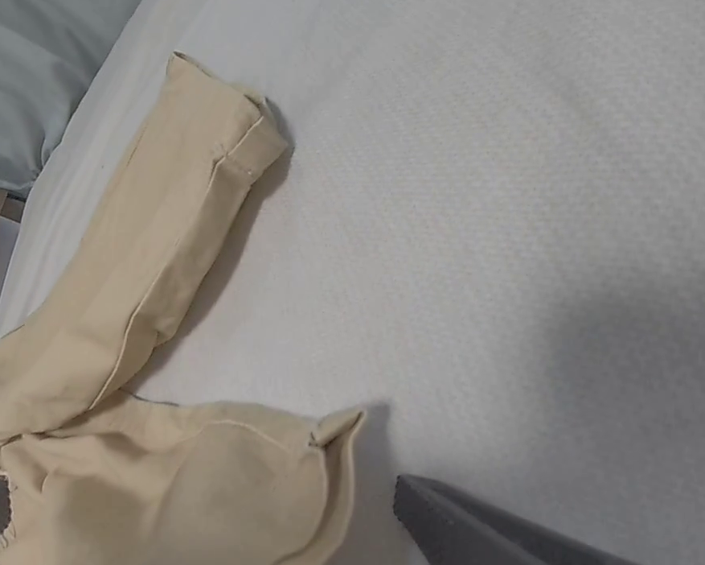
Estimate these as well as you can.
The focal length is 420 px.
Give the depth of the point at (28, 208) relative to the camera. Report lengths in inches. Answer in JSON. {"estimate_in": 36.9}
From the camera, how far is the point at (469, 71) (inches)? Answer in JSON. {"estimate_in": 4.5}
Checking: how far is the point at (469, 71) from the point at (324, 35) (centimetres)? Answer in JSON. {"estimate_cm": 8.8}
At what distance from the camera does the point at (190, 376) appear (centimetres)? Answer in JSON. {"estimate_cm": 15.8}
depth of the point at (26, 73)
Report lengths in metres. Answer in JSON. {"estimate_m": 0.818}
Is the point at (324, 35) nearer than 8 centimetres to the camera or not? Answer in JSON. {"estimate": false}
